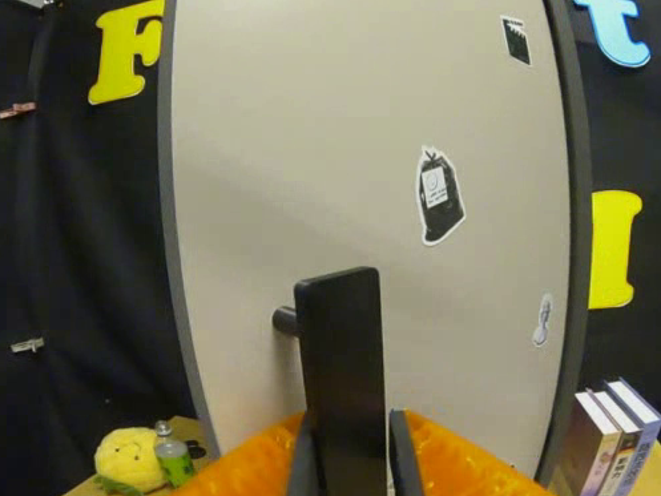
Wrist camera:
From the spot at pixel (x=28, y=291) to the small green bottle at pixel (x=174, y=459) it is 54.7 cm.
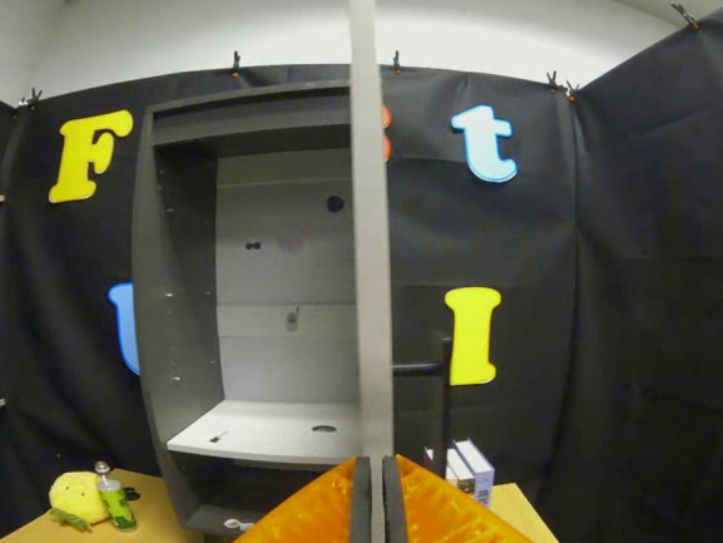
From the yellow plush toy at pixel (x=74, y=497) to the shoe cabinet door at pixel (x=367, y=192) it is 83.2 cm.
